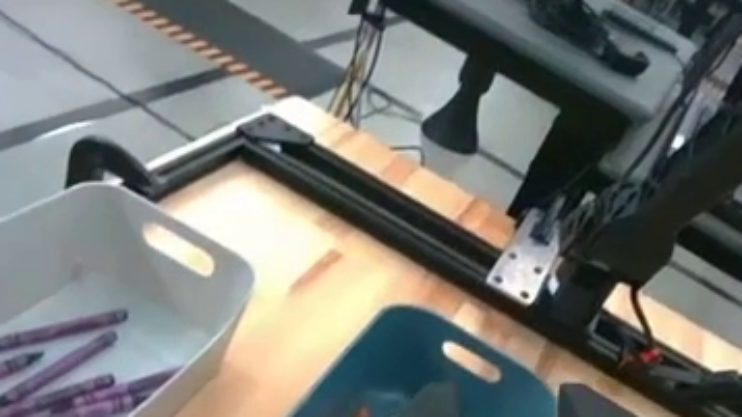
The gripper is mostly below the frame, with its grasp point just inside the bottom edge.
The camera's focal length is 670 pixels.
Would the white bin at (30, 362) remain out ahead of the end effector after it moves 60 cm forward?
Nope.
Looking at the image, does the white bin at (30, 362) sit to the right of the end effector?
Nope.
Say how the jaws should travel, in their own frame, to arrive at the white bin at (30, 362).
Left 27.4 cm; down 12.6 cm; forward 28.0 cm.
